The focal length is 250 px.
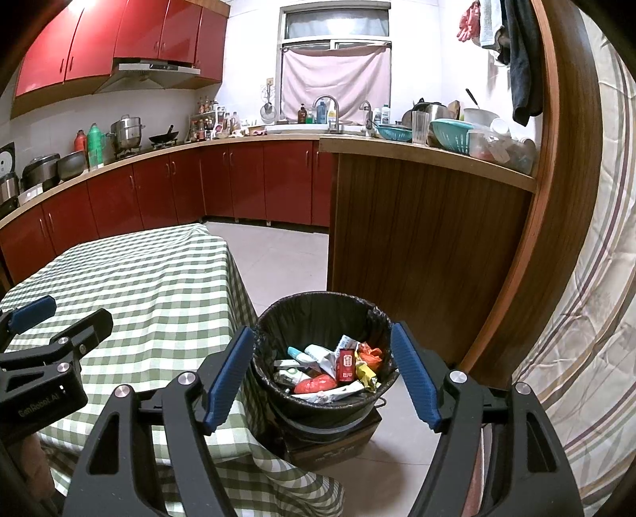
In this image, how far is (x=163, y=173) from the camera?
4.773 feet

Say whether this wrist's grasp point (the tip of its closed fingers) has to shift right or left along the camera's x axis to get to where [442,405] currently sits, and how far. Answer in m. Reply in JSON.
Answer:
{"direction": "right", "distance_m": 0.038}

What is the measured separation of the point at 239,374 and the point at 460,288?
2.320 ft

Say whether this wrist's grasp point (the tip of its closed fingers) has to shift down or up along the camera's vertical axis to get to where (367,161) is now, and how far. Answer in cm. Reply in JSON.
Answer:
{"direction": "up", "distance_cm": 29.3}

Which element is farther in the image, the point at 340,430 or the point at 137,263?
the point at 137,263

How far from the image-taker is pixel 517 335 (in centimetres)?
56.4

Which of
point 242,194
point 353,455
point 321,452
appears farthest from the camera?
point 242,194

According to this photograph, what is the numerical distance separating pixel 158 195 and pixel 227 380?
6.243 feet

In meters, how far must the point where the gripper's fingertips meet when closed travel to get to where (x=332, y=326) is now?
0.309

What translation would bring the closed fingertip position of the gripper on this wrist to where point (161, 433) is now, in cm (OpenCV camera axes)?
(-14.2, 10.9, 1.3)

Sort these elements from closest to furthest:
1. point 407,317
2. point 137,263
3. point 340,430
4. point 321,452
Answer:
point 340,430, point 137,263, point 321,452, point 407,317

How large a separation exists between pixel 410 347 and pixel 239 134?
7.730 ft

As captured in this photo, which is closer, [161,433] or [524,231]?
[161,433]

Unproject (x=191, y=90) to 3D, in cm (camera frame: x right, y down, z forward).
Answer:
(-141.9, -192.1, 184.2)

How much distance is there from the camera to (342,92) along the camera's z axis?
181.0 cm

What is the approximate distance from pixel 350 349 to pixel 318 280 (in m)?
1.059

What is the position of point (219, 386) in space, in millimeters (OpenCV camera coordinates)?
(-35, 40, 71)

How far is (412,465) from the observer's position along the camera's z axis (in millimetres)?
524

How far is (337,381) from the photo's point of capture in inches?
13.09

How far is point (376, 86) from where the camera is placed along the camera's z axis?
1706mm

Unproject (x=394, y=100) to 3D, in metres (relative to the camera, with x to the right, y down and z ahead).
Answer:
(0.629, -1.472, 1.707)

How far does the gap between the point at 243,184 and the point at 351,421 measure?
75.02 inches

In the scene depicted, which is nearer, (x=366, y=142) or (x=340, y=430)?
(x=340, y=430)

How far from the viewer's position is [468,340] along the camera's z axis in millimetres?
723

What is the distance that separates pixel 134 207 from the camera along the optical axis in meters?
1.255

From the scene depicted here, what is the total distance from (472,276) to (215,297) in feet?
2.136

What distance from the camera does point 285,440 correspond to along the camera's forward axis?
38.5 cm
